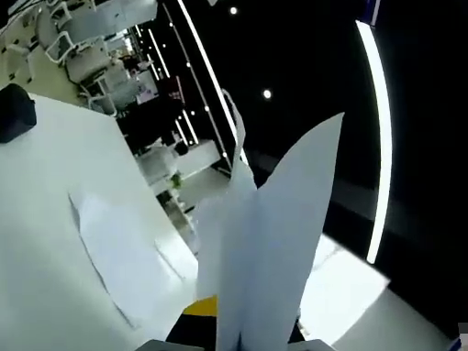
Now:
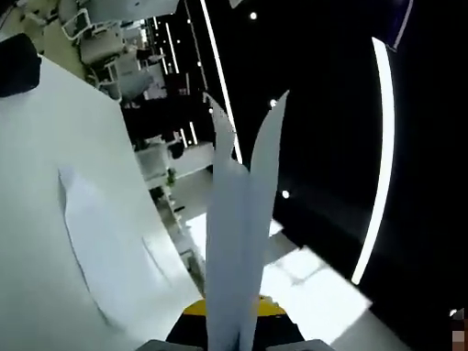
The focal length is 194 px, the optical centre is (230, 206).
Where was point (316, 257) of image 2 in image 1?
[329, 240]
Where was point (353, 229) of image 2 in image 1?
[361, 209]
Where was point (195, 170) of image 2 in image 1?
[200, 168]
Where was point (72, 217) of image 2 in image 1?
[88, 231]
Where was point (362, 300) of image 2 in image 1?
[381, 278]
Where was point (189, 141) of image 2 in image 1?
[190, 141]
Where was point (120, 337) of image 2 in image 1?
[139, 333]
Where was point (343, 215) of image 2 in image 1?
[351, 196]
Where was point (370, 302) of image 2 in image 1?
[388, 281]
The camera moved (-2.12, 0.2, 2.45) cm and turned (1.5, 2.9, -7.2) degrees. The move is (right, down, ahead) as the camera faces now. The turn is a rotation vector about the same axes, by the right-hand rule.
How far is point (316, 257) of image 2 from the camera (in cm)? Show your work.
Same point in image 1: (329, 240)
Lens distortion: too large to triangulate
Estimated depth ≈ 312.5 cm
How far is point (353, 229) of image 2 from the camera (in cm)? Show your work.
Same point in image 1: (361, 209)
Lens distortion: too large to triangulate
Estimated depth ≈ 248.5 cm
